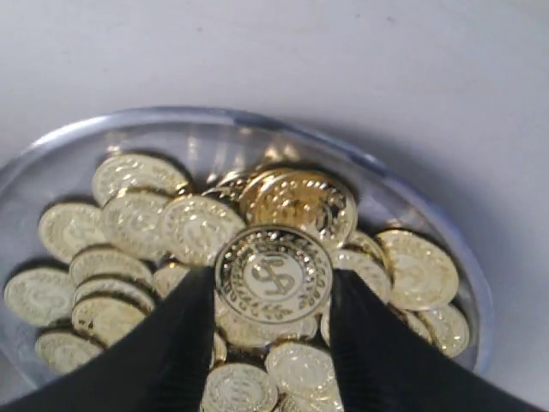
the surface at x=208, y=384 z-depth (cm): 19.3
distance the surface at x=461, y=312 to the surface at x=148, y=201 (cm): 11.5
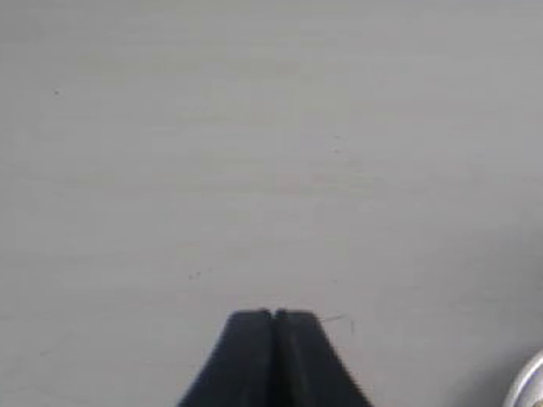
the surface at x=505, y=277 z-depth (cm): 39.0
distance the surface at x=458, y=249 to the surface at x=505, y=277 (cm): 2.8
